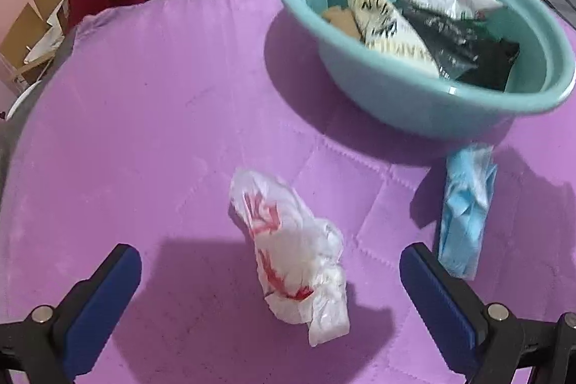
width of the white plastic bag seen at (x=302, y=279)?
A) 0.232 m
B) 0.082 m
C) 0.048 m
D) 0.138 m
C)
Give me the direct distance from the white plastic bag seen at (x=302, y=279) to the light blue plastic packet seen at (x=471, y=169).
A) 0.134 m
B) 0.066 m
A)
Find the depth of the light blue plastic packet seen at (x=471, y=169).
A) 0.040 m
B) 0.084 m
C) 0.178 m
C)
Depth check: which is nearer the camera, the white plastic bag seen at (x=302, y=279) or the purple quilted cover seen at (x=179, y=89)?
A) the white plastic bag
B) the purple quilted cover
A)
